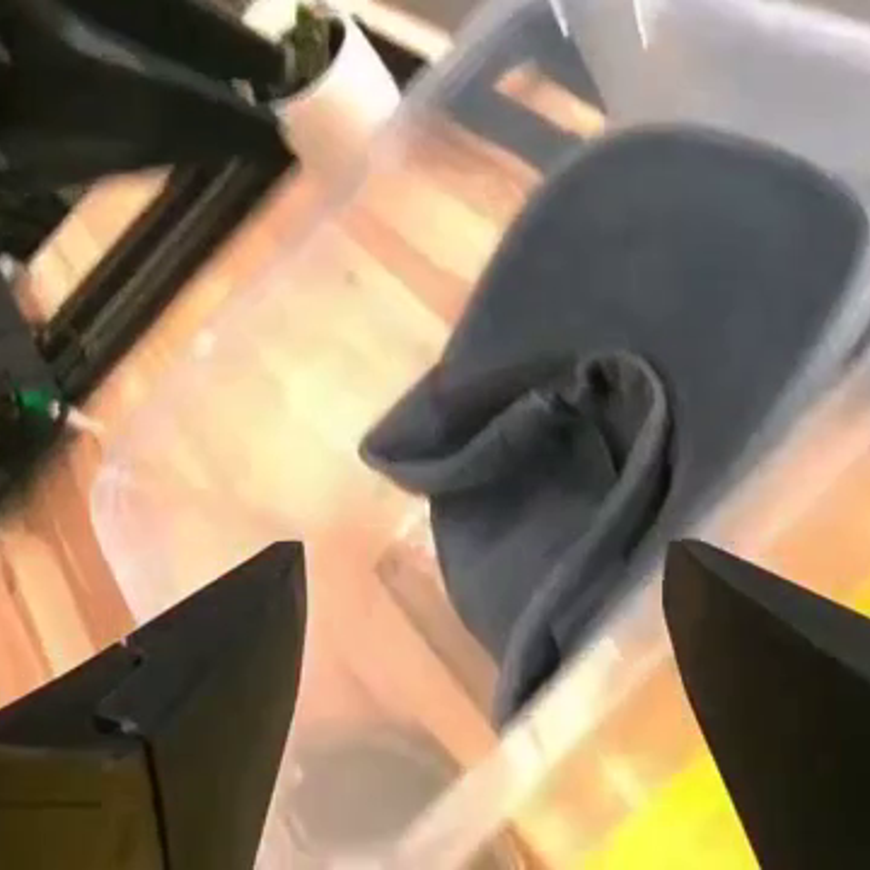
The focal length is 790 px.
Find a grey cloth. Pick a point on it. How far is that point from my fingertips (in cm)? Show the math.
Where the fingertips would meet: at (499, 572), depth ≈ 10.9 cm
Grey cloth: at (682, 267), depth ≈ 25.7 cm
Forward = object depth - fingertip depth = 25.7 - 10.9 = 14.8 cm
Right of the fingertips ≈ 7.5 cm
Down from the fingertips ≈ -7.5 cm
Total distance = √(forward² + right² + down²) = √(14.8² + 7.5² + (-7.5)²) = 18.2 cm
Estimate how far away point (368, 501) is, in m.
0.402
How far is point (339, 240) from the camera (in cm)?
48.5
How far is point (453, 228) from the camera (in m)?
0.441
